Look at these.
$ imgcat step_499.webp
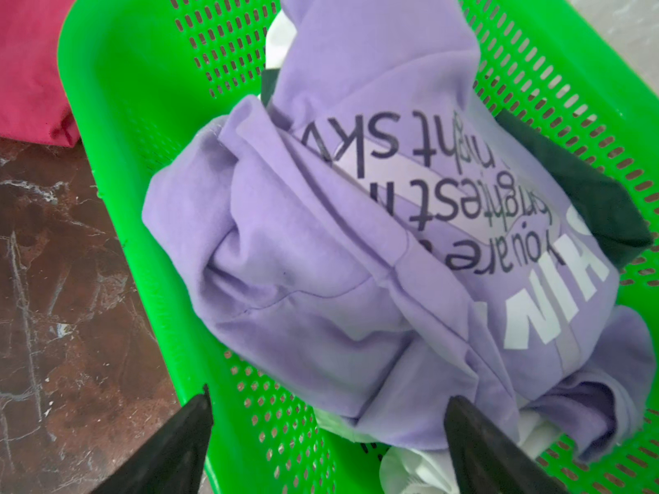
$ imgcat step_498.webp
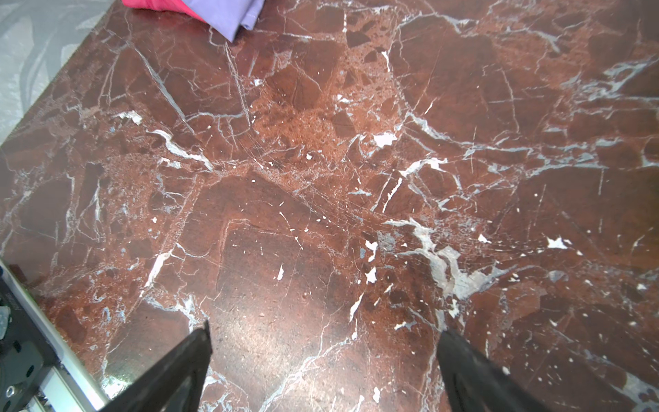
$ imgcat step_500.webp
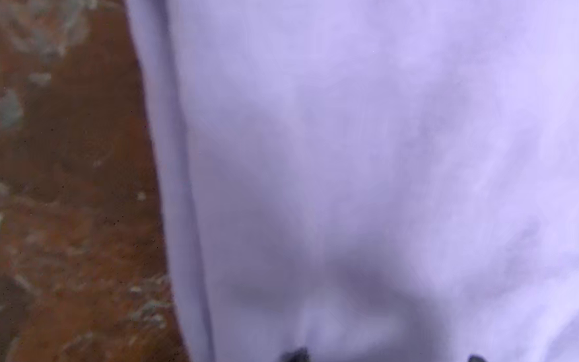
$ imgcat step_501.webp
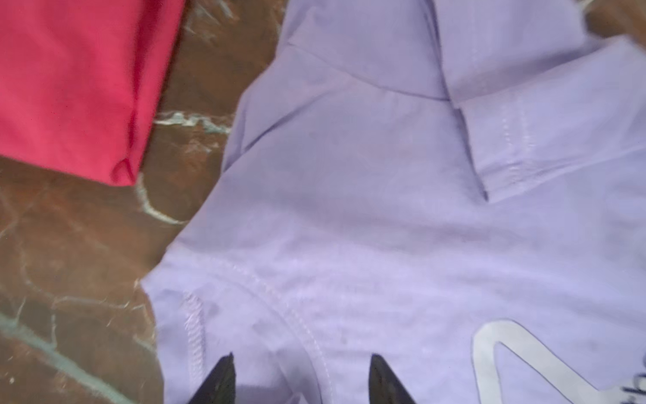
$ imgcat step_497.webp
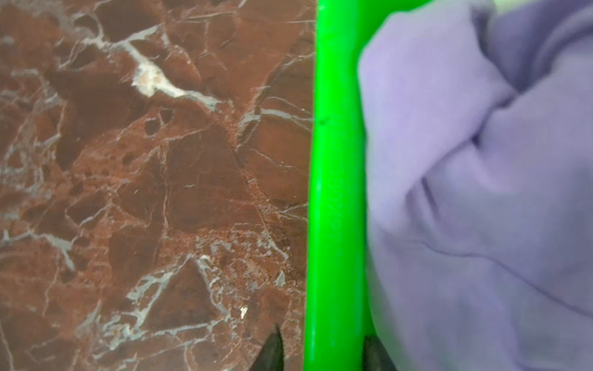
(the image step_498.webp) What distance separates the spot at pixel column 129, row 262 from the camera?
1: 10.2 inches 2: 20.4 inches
1
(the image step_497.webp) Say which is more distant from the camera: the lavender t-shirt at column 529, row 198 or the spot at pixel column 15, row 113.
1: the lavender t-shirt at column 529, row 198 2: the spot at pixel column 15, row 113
2
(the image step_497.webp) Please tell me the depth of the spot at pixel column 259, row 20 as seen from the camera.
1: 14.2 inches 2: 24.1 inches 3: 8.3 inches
3
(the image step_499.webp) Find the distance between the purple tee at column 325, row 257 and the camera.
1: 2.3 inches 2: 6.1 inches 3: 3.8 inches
3
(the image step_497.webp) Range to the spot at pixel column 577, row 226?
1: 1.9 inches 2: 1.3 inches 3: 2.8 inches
3
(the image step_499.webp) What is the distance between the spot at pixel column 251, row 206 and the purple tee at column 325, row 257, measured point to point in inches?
1.2 inches
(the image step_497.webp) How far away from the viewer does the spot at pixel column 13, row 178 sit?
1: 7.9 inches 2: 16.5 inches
1
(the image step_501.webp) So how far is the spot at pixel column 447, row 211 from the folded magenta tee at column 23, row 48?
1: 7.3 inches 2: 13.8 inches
1
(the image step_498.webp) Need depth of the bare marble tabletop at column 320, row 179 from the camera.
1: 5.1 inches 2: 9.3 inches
2
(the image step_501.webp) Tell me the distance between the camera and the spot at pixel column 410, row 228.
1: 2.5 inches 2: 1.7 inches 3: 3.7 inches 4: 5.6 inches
4
